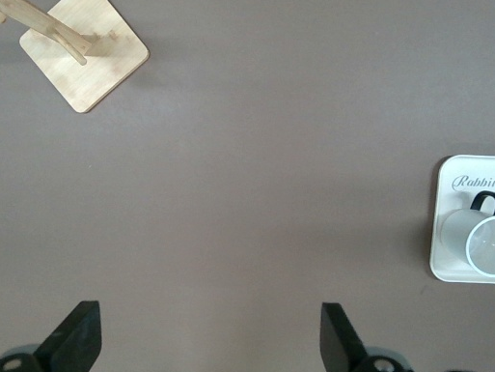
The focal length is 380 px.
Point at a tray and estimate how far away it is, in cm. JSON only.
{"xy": [465, 175], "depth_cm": 63.1}
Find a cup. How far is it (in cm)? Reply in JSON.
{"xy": [493, 243], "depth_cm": 62.6}
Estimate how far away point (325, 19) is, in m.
0.611
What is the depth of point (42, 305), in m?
0.680
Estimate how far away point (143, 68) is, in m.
0.628
